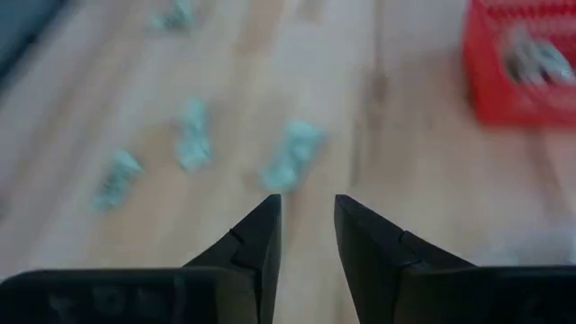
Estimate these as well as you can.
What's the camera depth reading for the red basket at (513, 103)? about 18.1 centimeters
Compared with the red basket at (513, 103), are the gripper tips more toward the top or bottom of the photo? bottom
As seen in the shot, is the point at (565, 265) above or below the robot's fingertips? below
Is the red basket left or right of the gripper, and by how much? 13.0 centimeters right
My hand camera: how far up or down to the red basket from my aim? 2.5 centimeters up
